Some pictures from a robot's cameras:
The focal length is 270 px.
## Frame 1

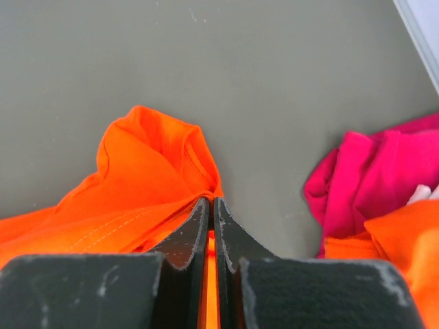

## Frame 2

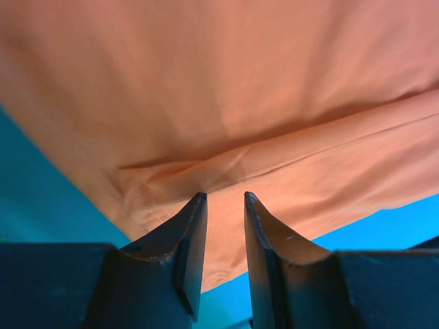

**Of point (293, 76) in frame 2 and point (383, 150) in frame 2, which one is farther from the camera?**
Point (383, 150) in frame 2

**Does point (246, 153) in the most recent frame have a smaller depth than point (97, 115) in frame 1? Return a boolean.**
True

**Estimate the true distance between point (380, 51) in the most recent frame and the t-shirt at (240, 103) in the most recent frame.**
77 millimetres

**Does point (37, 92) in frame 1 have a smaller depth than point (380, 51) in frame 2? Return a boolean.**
False

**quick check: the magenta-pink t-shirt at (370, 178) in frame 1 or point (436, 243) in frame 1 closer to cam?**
Point (436, 243) in frame 1

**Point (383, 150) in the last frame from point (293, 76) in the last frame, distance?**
90 millimetres

